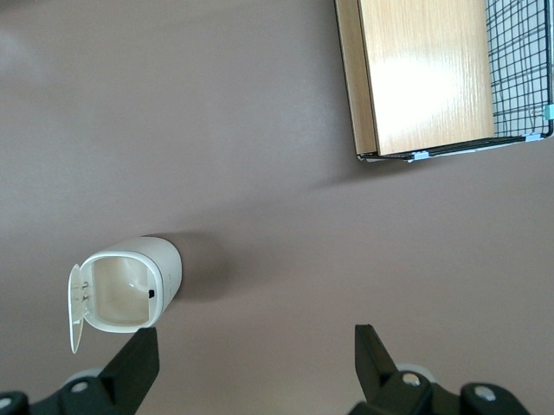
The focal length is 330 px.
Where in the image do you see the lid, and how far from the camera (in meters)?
(77, 308), 0.476 meters

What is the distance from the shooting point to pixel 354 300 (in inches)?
25.35

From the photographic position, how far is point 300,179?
0.611 meters

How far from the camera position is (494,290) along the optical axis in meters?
0.636

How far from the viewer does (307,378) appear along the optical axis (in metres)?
0.670

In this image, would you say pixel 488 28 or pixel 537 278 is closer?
pixel 488 28

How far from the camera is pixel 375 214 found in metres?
0.619

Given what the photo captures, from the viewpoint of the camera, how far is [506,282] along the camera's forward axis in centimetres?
63.3

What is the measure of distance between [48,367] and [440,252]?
81.6cm

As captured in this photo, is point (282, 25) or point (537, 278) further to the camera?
point (537, 278)

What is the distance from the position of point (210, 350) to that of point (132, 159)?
1.319ft

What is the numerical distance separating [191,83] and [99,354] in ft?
1.852

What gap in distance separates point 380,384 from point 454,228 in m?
0.594

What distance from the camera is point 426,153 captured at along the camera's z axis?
357 millimetres

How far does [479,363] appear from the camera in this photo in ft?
2.161

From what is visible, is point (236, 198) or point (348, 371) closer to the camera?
point (236, 198)

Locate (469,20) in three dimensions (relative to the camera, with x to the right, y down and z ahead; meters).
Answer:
(0.241, -0.241, 0.422)

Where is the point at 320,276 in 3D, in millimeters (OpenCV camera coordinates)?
(76, 130, 638)
